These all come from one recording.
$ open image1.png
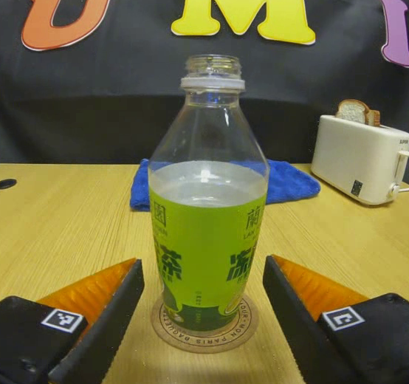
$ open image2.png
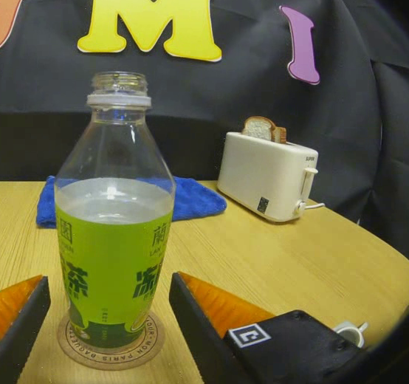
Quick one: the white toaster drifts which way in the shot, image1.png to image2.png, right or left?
left
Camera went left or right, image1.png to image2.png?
right
